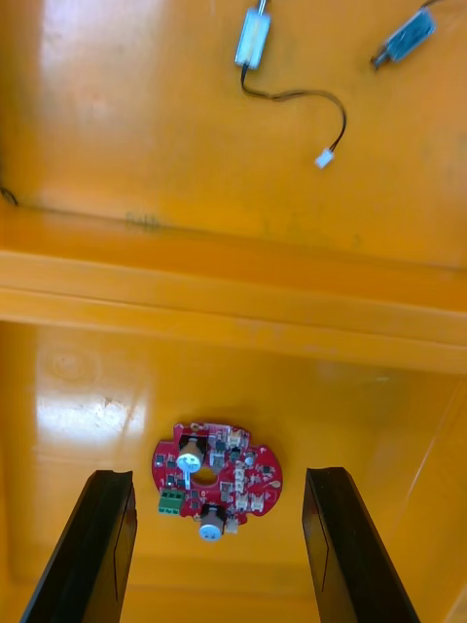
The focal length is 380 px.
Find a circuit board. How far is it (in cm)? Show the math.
Position in the image: (244, 475)
Endpoints: (156, 444), (269, 510)
Size in pixels = √((269 - 156)² + (510 - 444)²) = 131 px
Actual size ≈ 9.3 cm
Depth = focal length · actual size / size in pixels = 380 · 9.3 / 131 = 27.0 cm
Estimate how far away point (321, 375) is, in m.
0.25
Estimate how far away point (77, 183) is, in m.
0.20
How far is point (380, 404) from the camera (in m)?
0.26
